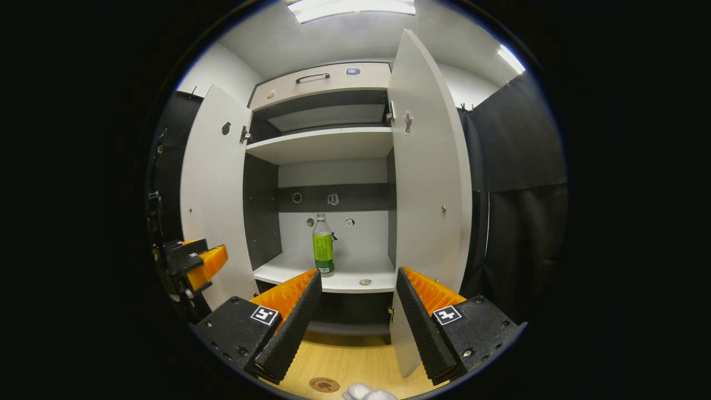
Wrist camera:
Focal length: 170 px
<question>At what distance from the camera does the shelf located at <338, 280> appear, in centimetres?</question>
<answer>Its depth is about 44.3 cm.</answer>
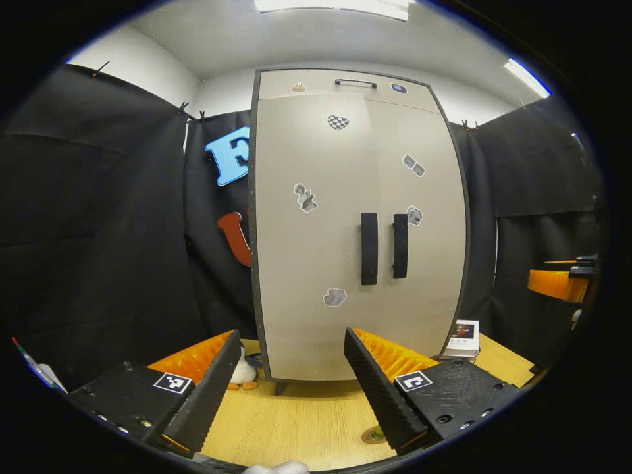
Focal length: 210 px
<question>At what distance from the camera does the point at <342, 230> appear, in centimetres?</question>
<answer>Its depth is about 38.6 cm.</answer>
